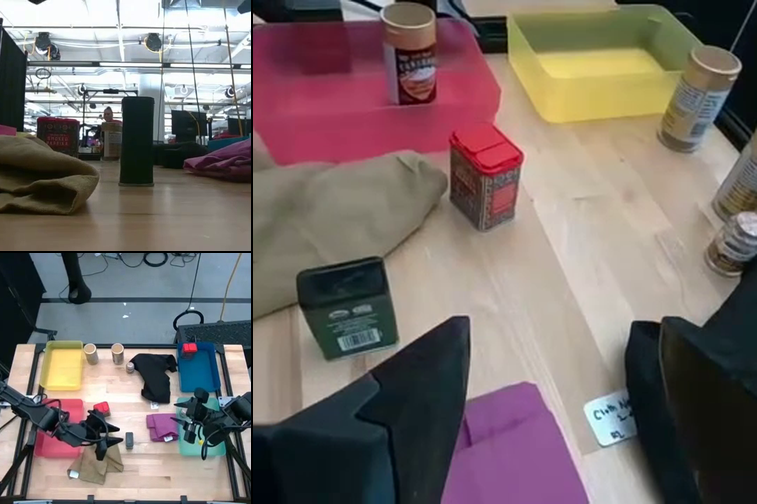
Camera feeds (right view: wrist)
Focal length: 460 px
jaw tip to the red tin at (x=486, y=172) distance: 30.1 cm
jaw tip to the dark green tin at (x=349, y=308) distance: 23.7 cm
